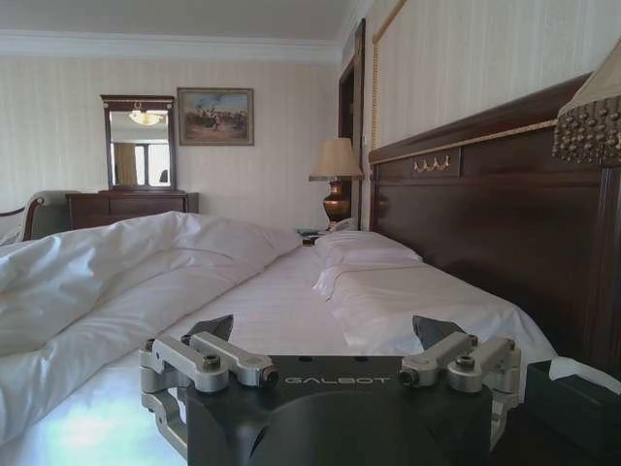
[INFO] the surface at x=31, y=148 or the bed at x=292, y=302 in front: the bed at x=292, y=302
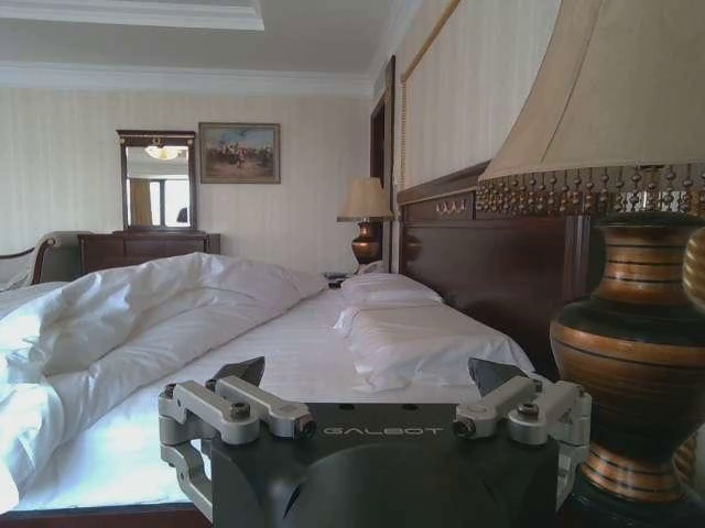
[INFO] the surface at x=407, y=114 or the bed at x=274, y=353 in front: the bed at x=274, y=353
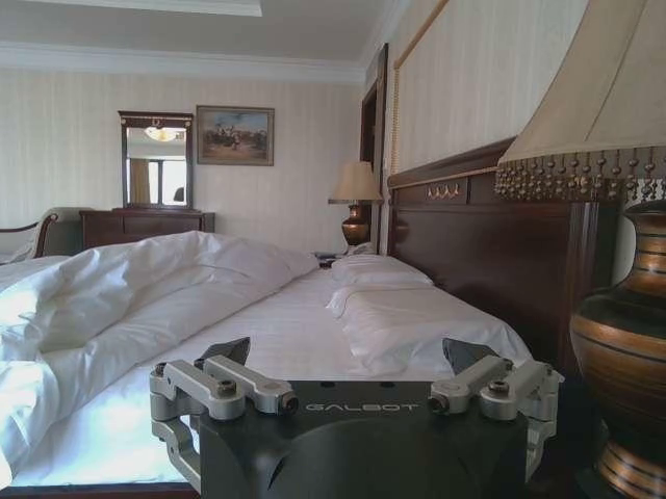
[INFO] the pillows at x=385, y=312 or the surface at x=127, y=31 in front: the pillows at x=385, y=312
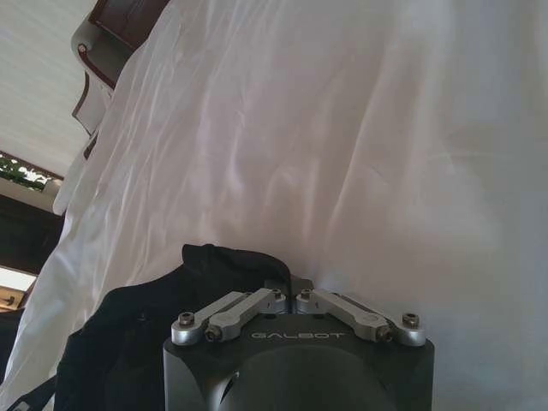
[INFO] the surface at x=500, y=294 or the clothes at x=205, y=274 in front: the surface at x=500, y=294
